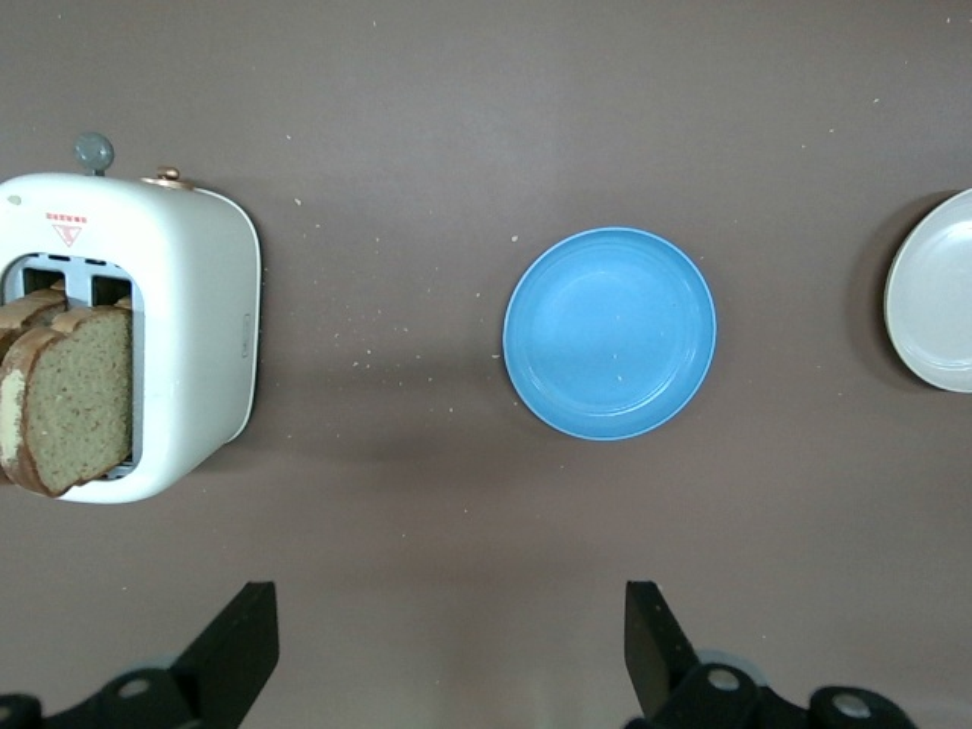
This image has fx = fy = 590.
Input: Planning a pinch grasp: is the blue plate located at (609, 330) narrower than the 10 centimeters finger gap? True or false?
Output: false
Input: Find the distance between the toaster located at (160, 242) and the camera. Tell me briefly.
Output: Looks like 37.4 centimeters.
Input: Can you tell me which is farther away, the slice located at (66, 372) or the blue plate located at (609, 330)? Tell me briefly.
Output: It's the blue plate.
